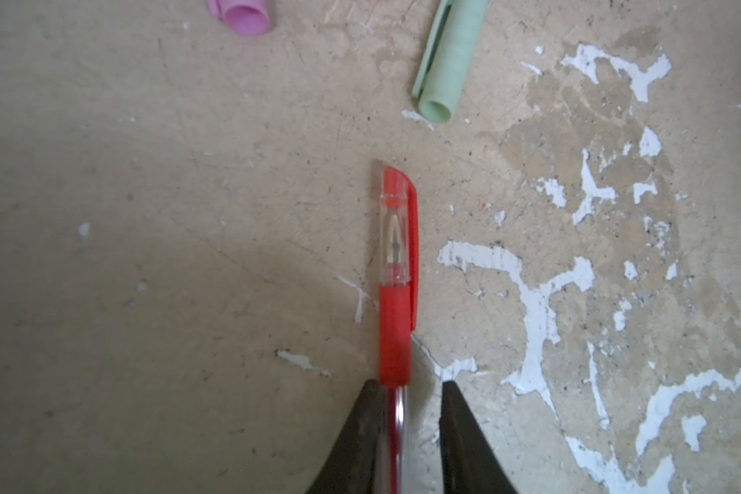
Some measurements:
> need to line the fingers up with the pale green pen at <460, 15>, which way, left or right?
right
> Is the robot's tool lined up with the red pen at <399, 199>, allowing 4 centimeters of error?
No.
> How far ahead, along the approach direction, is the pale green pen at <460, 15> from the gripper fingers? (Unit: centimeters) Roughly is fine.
7
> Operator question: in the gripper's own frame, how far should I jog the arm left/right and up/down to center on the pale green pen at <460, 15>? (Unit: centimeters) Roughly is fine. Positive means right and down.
(2, -11)
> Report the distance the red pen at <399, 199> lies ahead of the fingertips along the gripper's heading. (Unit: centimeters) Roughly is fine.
3
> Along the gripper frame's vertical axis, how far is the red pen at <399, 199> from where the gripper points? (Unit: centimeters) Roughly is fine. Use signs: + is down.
-5
